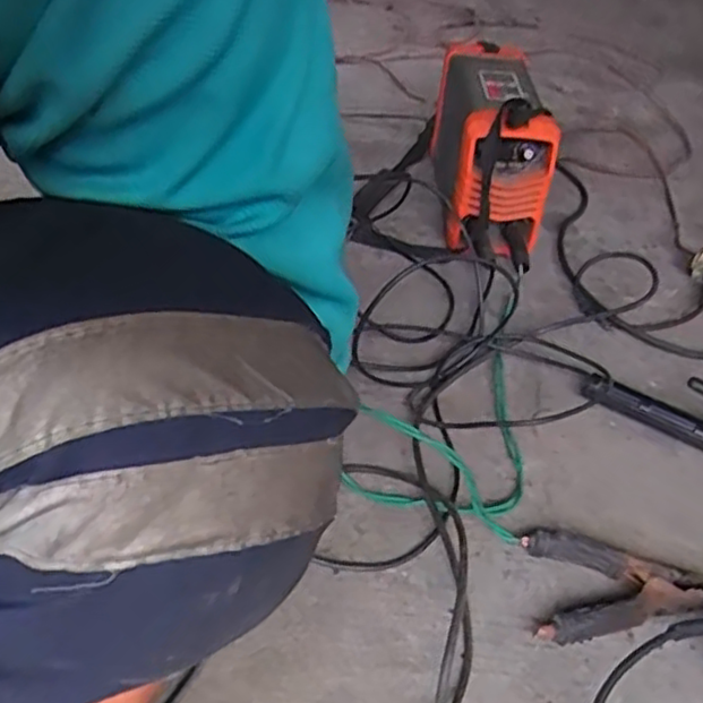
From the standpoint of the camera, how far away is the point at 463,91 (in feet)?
2.942

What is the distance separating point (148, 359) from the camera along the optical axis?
0.566ft

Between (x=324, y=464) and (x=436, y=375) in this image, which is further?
(x=436, y=375)

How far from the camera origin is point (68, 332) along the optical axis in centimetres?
16.8

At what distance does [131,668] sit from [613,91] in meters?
1.385

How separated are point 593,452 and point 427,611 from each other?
242 millimetres

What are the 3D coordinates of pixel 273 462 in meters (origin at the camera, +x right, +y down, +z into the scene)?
(-0.020, 0.028, 0.189)

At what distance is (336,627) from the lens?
54.7 cm

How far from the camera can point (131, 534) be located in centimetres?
17.4

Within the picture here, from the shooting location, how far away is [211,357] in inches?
7.18

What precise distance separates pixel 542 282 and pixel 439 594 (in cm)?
41.5

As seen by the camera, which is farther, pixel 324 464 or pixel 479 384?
pixel 479 384

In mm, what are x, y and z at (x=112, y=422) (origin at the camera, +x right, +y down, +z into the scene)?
(-53, 16, 168)

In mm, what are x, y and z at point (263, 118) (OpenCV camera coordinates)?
(-27, -70, 229)

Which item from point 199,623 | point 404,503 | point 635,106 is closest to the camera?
point 199,623

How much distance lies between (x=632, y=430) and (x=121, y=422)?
2.081 ft

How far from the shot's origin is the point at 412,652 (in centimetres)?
53.5

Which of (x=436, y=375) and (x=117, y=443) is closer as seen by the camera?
(x=117, y=443)

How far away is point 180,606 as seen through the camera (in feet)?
0.622

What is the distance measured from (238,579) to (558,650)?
1.386 feet

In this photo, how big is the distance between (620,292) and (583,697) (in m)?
0.500

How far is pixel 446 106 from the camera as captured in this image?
946mm

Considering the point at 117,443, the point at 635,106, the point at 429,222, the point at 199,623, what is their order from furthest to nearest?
1. the point at 635,106
2. the point at 429,222
3. the point at 199,623
4. the point at 117,443
